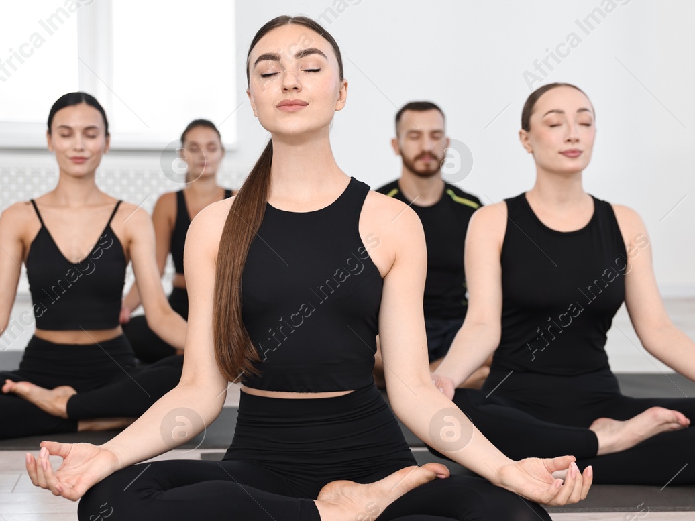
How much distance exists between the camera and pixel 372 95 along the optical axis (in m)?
6.00

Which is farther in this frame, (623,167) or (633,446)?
(623,167)

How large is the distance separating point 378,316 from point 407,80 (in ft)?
14.9

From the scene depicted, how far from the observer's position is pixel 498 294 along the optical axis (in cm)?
232

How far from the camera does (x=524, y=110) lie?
247cm

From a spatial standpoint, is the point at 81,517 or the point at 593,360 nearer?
the point at 81,517

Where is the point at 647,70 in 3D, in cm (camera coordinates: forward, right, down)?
(617, 185, -117)

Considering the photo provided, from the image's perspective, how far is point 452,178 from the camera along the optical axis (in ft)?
20.2

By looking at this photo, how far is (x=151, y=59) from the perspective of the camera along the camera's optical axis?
235 inches

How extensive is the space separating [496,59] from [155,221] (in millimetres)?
2975

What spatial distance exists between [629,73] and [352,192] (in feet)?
16.1

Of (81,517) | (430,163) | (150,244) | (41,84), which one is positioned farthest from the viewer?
(41,84)

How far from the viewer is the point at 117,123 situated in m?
6.02

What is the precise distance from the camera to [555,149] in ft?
7.70

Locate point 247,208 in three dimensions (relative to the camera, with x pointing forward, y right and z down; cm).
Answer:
(164, -17, -9)

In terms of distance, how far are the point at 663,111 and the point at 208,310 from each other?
5213mm

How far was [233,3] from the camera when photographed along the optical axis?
19.6ft

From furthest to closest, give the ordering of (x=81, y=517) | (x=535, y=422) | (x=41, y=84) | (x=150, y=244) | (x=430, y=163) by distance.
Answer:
(x=41, y=84) → (x=430, y=163) → (x=150, y=244) → (x=535, y=422) → (x=81, y=517)

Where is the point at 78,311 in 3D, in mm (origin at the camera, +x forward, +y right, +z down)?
(2771, -766, 145)

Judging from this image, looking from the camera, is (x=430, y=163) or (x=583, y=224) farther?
(x=430, y=163)

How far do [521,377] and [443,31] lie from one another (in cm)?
407

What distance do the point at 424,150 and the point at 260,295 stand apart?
1.93 meters

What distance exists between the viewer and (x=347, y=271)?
63.2 inches
